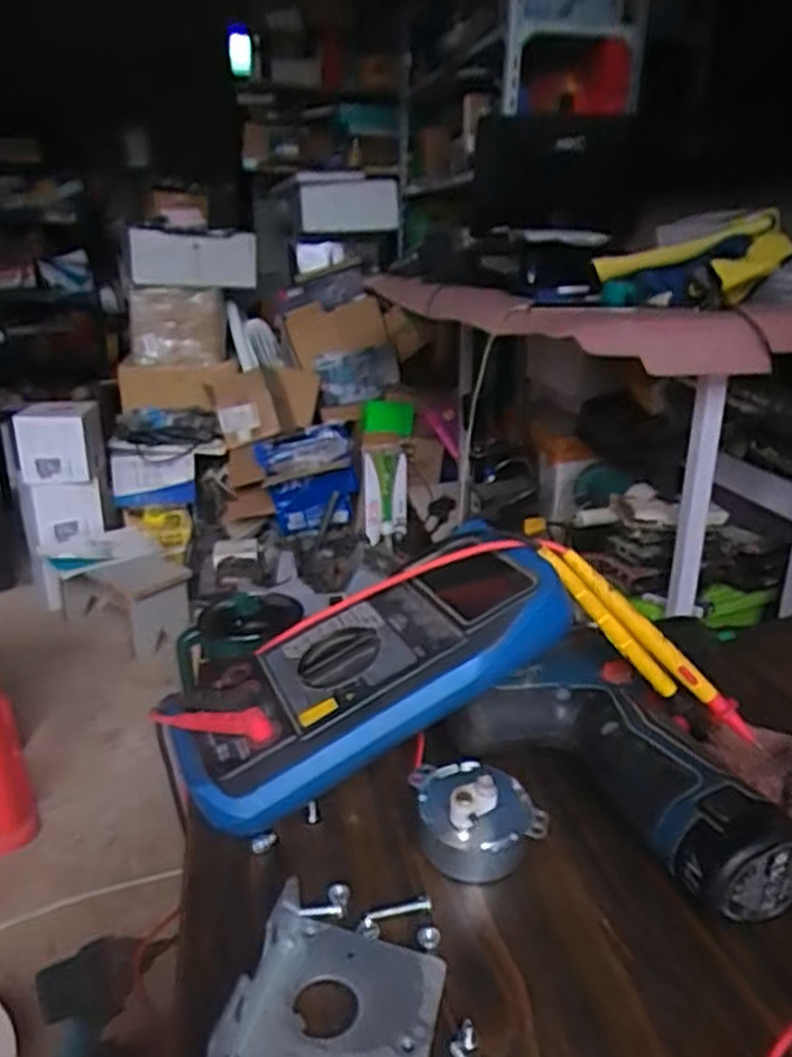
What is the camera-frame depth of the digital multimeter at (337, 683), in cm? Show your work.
Edges: (178, 816), (554, 572)
Real span across the view ≈ 22.1 cm
Span in the image = √((554 − 178)² + (816 − 572)²) = 448 px
Focal length ≈ 770 px
Distance from the camera = focal length × real span / span in the image = 770 × 22.1 / 448 = 38.0 cm
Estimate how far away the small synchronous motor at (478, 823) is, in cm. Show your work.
Edges: (418, 823), (548, 823)
Real span across the view ≈ 5.7 cm
Span in the image = 548 − 418 = 130 px
Distance from the camera = focal length × real span / span in the image = 770 × 5.7 / 130 = 33.8 cm
